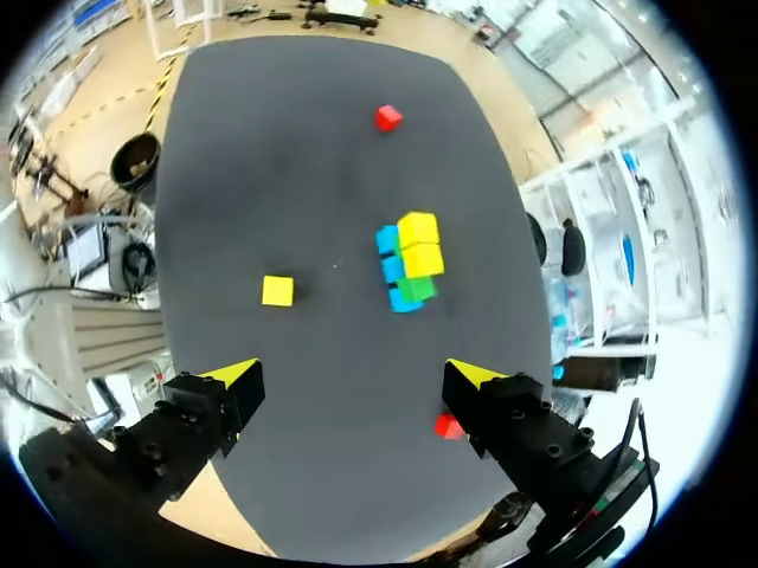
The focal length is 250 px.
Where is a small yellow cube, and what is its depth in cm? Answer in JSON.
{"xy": [422, 259], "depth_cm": 24.4}
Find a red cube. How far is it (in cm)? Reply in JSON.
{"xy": [387, 118], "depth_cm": 33.9}
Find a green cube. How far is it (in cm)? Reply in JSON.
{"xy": [415, 289], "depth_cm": 27.0}
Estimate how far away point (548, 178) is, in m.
1.164
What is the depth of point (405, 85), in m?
0.409
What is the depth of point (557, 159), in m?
2.181
